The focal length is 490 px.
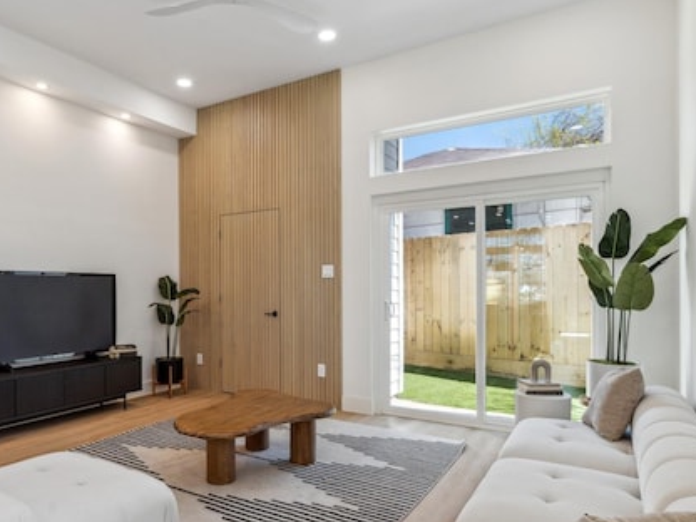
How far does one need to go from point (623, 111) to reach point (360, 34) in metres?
2.17

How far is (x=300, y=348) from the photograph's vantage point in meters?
5.26

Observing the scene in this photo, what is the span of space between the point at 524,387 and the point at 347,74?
341 centimetres

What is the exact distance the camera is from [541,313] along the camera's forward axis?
4.45 metres

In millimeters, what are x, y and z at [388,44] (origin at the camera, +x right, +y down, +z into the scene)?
(344, -1994, 4743)

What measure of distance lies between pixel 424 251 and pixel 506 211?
80 centimetres

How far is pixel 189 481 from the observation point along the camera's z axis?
300 cm

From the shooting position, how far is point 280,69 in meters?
5.09

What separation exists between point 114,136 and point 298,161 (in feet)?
6.87

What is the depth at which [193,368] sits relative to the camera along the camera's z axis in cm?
587

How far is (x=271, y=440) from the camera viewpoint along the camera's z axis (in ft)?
12.7

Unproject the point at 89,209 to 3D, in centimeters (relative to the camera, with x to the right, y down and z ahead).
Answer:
(-276, -55, 492)

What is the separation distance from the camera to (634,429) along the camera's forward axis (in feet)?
8.46

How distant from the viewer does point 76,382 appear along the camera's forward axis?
4202 millimetres

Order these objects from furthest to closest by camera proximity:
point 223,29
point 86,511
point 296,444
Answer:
point 223,29 > point 296,444 > point 86,511

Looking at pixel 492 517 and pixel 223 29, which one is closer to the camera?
pixel 492 517

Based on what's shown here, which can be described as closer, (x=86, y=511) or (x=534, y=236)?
(x=86, y=511)

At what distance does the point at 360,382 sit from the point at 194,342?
2.24 m

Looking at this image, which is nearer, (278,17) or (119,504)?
(119,504)

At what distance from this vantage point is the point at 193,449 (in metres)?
3.62

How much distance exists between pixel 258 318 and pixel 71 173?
99.0 inches

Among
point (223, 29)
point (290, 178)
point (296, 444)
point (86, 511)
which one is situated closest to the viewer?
point (86, 511)

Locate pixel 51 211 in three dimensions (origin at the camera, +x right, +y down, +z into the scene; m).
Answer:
(-2.93, -0.49, 4.51)
